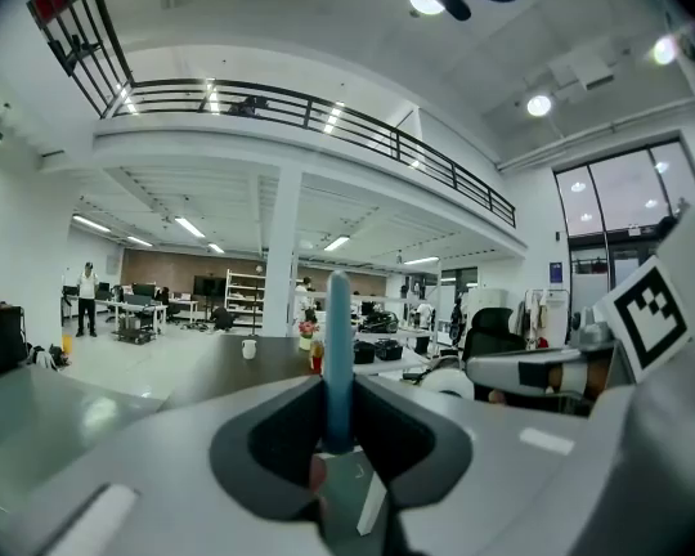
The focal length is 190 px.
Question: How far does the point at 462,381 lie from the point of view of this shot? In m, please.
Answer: 0.758 m

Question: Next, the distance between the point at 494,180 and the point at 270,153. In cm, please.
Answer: 521.5 cm

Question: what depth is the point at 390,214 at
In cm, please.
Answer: 275.5 cm

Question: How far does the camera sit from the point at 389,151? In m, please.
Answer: 2.511 m

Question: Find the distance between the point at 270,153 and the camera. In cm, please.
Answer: 161.7 cm

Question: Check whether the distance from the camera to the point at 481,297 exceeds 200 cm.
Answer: yes

